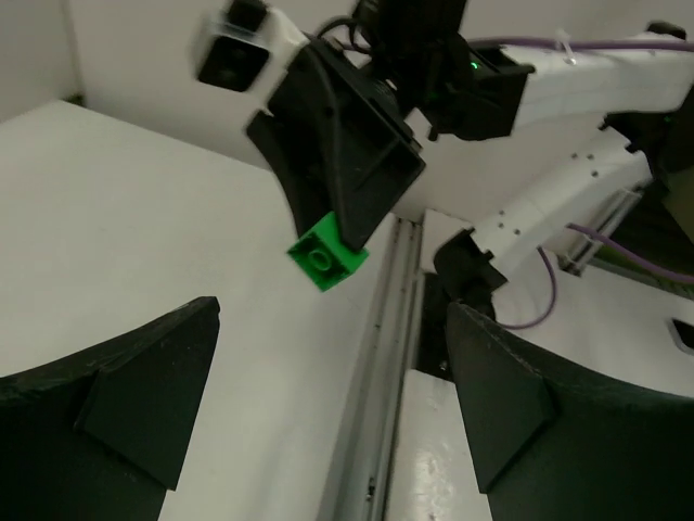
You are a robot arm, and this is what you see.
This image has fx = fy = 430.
the green brick lateral displacement relative to the gripper:
Left by 0.4 inches
the green brick depth along approach from the gripper tips:
2.9 inches
